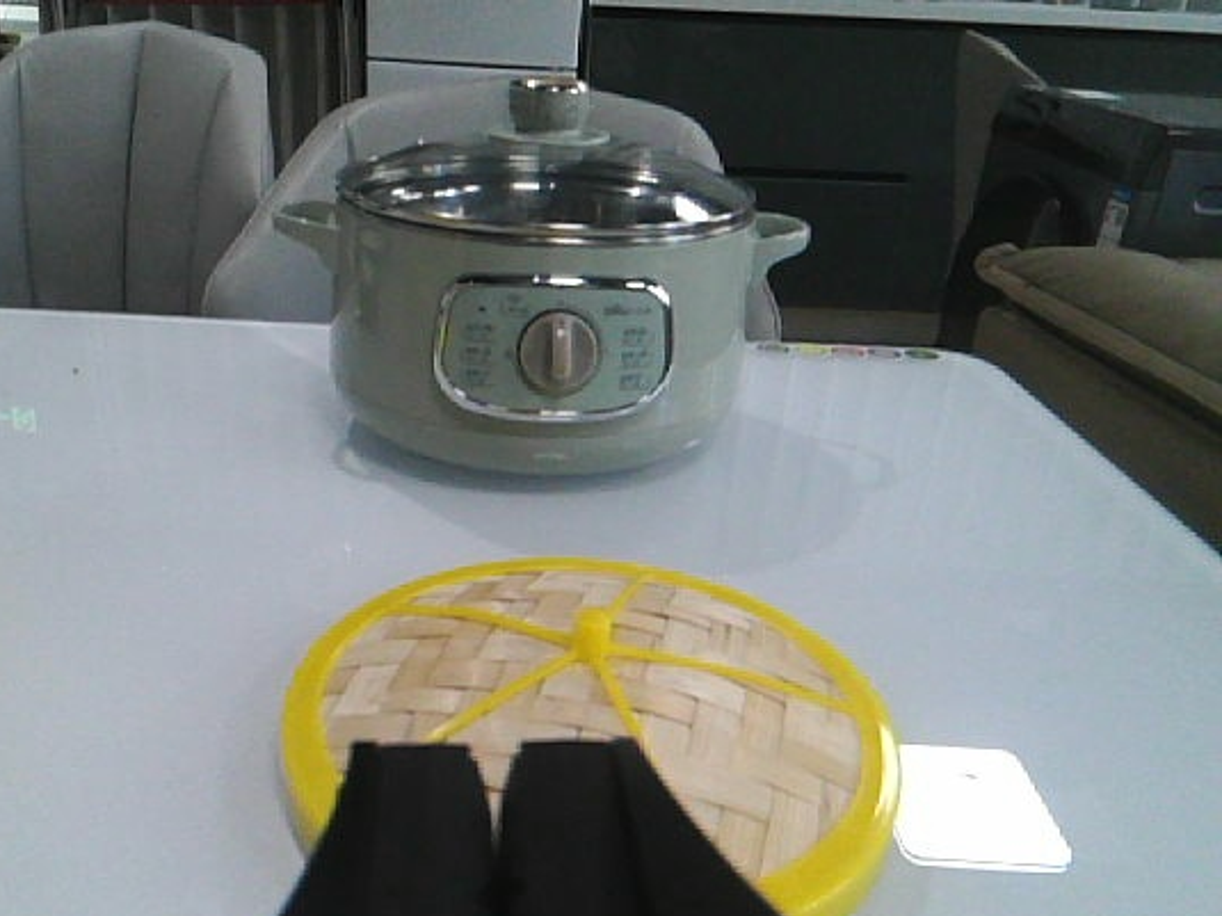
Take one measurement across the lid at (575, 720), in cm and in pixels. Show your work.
Real size ≈ 21.3 cm
Endpoints: (300, 670), (895, 779)
Size in the image = sqrt((895 - 300)^2 + (779 - 670)^2) = 605 px
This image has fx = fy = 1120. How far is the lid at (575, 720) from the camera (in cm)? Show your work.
Depth = focal length * real size / size in the image = 1120 * 21.3 / 605 = 39.4 cm
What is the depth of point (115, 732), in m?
0.42
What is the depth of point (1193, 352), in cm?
124.1
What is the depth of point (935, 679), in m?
0.47
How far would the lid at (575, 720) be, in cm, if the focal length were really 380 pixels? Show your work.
Depth = focal length * real size / size in the image = 380 * 21.3 / 605 = 13.4 cm
